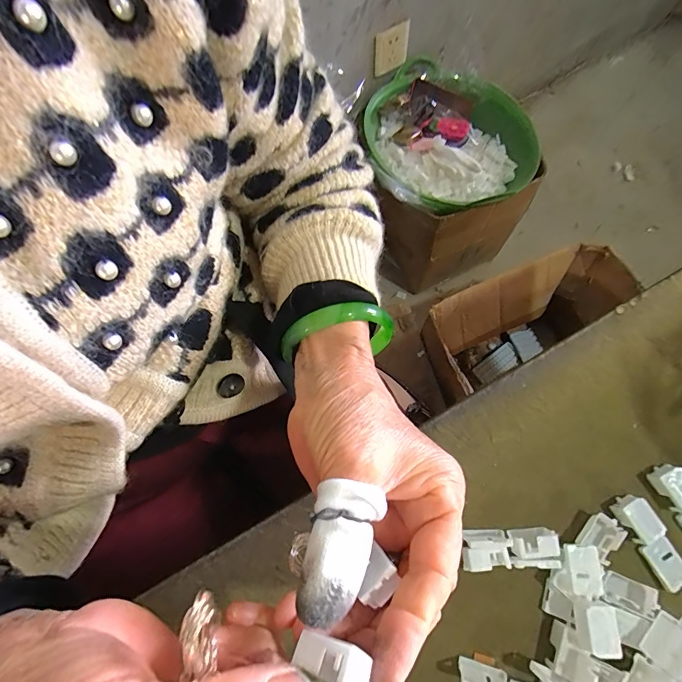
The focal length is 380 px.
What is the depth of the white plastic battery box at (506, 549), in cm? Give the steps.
Opposite edges: (462, 551), (561, 548)
True span ≈ 6.1 cm
Span in pixels = √((561 - 462)² + (551 - 548)²) = 99 px
Depth = focal length · true span / span in pixels = 380 · 6.1 / 99 = 23.4 cm
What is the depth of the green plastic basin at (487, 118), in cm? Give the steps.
Opposite edges: (363, 135), (537, 135)
True span ≈ 39.5 cm
Span in pixels = 537 - 363 = 174 px
Depth = focal length · true span / span in pixels = 380 · 39.5 / 174 = 86.3 cm
